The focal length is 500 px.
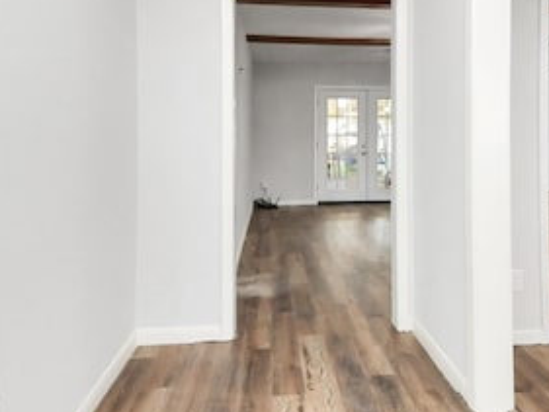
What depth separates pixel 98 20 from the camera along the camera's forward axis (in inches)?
80.8

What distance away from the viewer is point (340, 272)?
13.8ft

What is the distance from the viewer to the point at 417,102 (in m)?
2.61

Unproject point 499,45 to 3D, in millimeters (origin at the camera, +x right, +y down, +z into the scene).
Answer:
(894, -636, 1844)

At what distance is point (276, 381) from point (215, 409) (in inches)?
12.2

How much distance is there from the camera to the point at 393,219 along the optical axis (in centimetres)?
288

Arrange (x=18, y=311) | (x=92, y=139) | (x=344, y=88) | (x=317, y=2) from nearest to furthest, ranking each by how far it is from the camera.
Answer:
(x=18, y=311) → (x=92, y=139) → (x=317, y=2) → (x=344, y=88)

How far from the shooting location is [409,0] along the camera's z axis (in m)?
2.62

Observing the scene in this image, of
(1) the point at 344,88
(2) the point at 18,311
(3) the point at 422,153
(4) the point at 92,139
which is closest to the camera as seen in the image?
(2) the point at 18,311

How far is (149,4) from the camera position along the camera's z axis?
259 cm

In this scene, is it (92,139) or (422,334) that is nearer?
(92,139)

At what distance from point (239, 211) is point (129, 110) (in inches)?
83.4

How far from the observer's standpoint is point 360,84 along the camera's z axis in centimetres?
809

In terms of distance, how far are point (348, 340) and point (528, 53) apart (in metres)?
1.84

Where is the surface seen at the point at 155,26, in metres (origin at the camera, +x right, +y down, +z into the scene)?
(-0.62, -0.96, 2.61)

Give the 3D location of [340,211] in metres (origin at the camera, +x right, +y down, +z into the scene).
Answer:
(1.03, 0.05, 7.55)

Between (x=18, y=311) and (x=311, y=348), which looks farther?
(x=311, y=348)

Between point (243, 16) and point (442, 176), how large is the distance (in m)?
3.31

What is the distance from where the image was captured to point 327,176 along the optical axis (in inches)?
329

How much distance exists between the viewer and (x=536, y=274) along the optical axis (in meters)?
2.71

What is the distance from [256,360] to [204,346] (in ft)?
1.09

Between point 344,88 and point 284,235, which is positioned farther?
point 344,88

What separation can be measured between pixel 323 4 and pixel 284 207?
175 inches
